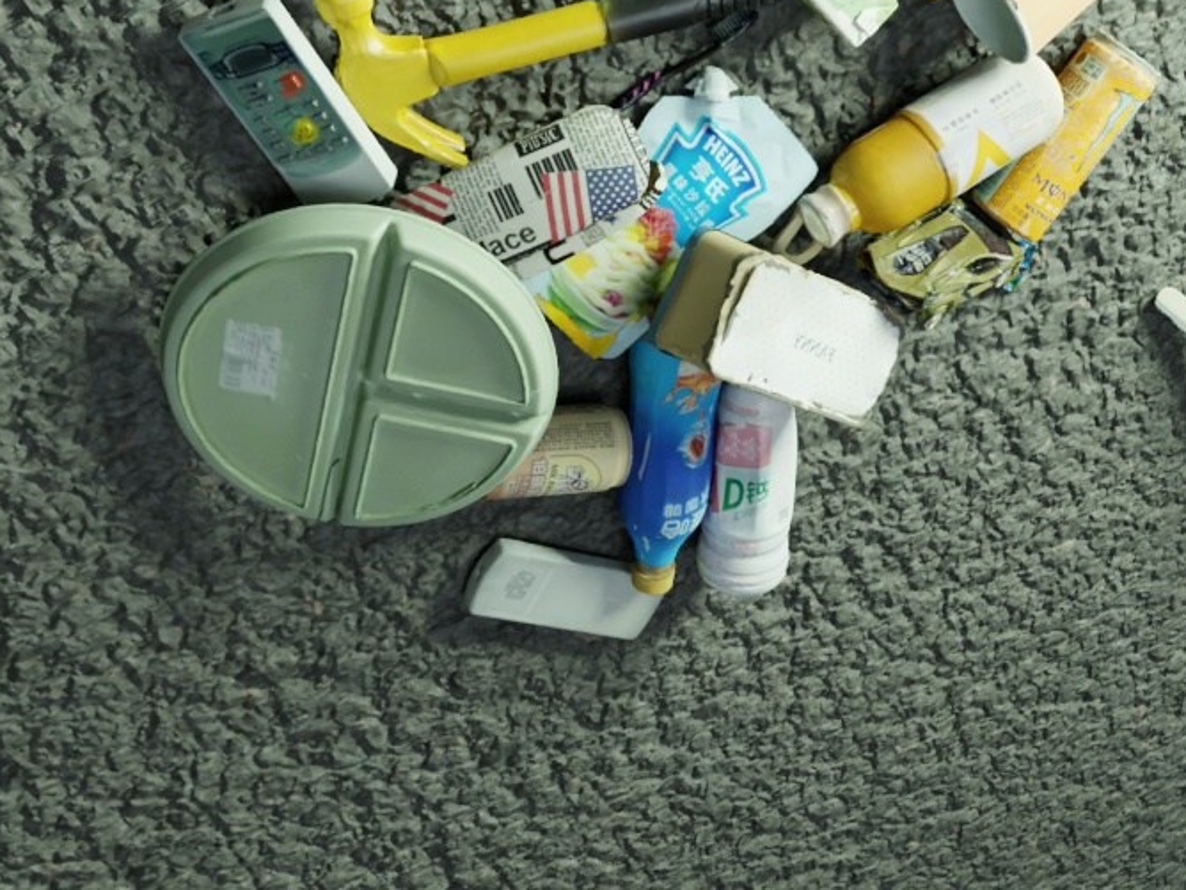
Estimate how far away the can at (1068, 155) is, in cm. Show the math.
Endpoints: (1131, 50), (999, 223)
Actual span ≈ 15.1 cm
Span in the image = √((1131 - 999)² + (223 - 50)²) = 218 px
Focal length ≈ 1630 px
Distance from the camera = focal length × actual span / span in the image = 1630 × 15.1 / 218 = 112.9 cm
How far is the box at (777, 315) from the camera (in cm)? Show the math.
Endpoints: (672, 282), (890, 376)
Actual span ≈ 15.0 cm
Span in the image = √((890 - 672)² + (376 - 282)²) = 237 px
Distance from the camera = focal length × actual span / span in the image = 1630 × 15.0 / 237 = 103.2 cm
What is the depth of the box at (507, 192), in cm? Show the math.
Endpoints: (402, 210), (614, 108)
Actual span ≈ 13.6 cm
Span in the image = √((614 - 402)² + (210 - 108)²) = 235 px
Distance from the camera = focal length × actual span / span in the image = 1630 × 13.6 / 235 = 94.3 cm
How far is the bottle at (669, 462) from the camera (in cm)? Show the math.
Endpoints: (676, 356), (659, 594)
Actual span ≈ 16.2 cm
Span in the image = √((676 - 659)² + (594 - 356)²) = 239 px
Distance from the camera = focal length × actual span / span in the image = 1630 × 16.2 / 239 = 110.5 cm
